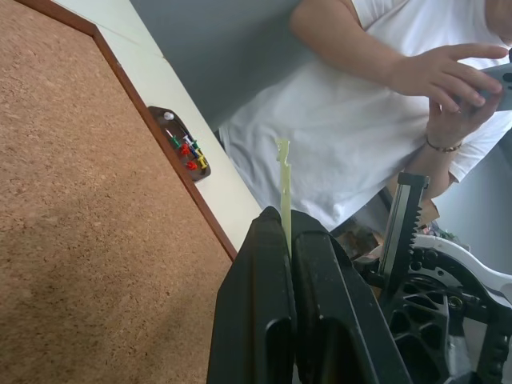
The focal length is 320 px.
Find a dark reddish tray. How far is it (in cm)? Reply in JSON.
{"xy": [170, 122], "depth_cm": 35.0}
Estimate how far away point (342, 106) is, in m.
0.632
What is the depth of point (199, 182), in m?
0.373
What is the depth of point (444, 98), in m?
0.425
